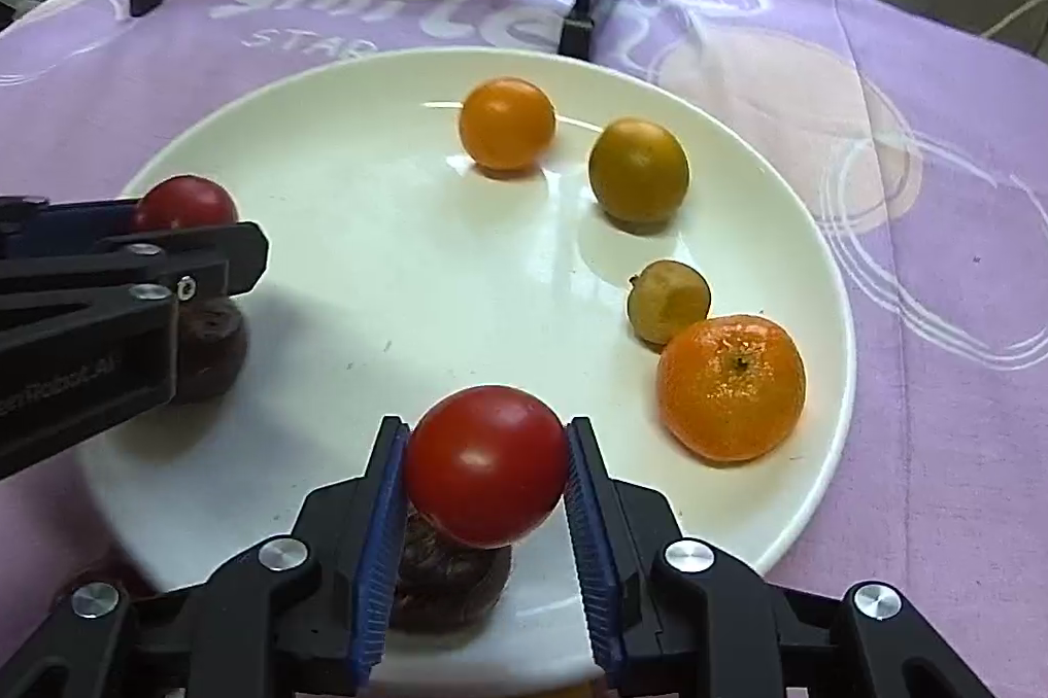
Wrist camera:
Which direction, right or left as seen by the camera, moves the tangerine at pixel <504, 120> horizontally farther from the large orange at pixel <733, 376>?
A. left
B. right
A
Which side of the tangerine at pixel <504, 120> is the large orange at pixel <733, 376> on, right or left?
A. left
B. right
B
